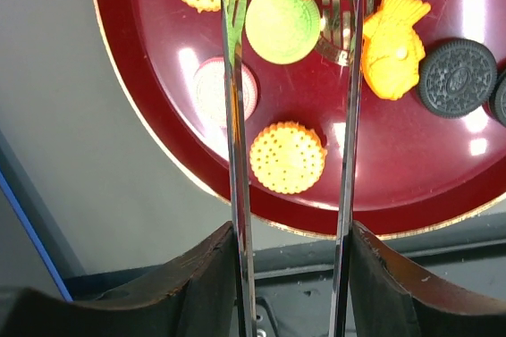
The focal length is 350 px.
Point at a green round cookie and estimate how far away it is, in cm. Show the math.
Pixel: (282, 21)
Opposite edges: (247, 8), (315, 42)
Size in the image = √((315 - 247)² + (42 - 8)²) = 76 px
True size ≈ 4.5 cm
Distance = focal length × true size / size in the image = 350 × 4.5 / 76 = 20.7 cm
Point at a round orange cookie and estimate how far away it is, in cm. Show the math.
Pixel: (288, 154)
Opposite edges: (253, 143), (321, 173)
Size in the image = √((321 - 253)² + (173 - 143)²) = 74 px
True size ≈ 4.8 cm
Distance = focal length × true size / size in the image = 350 × 4.8 / 74 = 22.7 cm
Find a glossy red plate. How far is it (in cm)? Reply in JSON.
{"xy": [431, 170], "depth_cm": 24.5}
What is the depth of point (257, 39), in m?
0.211
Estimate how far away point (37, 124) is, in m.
0.265
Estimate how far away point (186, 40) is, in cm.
22.5
